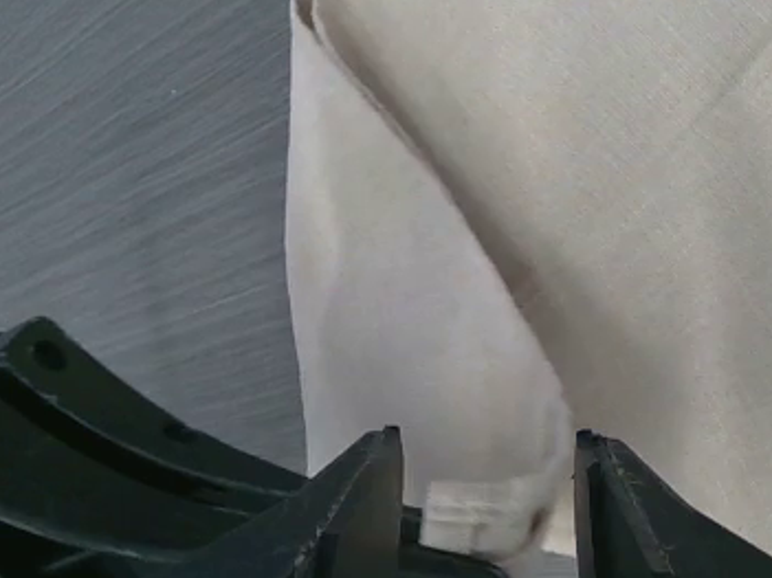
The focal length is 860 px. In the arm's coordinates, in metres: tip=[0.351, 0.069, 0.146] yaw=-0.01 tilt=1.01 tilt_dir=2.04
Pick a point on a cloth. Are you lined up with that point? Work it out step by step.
Cloth: pixel (693, 128)
Where the gripper would land if lowered straight down: (748, 411)
Gap right in the image ≈ -0.016 m
Gap up in the image ≈ 0.084 m
Image right, in the arm's axes = (cos(yaw), sin(yaw)) = (cos(-0.01), sin(-0.01)) = (1.000, -0.010)
Image up, in the arm's axes = (-sin(yaw), cos(yaw)) = (0.010, 1.000)
Move = gap right · image right + gap up · image up = -0.016 · (1.000, -0.010) + 0.084 · (0.010, 1.000) = (-0.015, 0.084) m
Goal = tip + move = (0.351, 0.069) + (-0.015, 0.084) = (0.336, 0.153) m
Distance to move = √((-0.015)² + 0.084²) = 0.085 m
Lined up (within 0.02 m)? 0.085 ≥ 0.02, so no
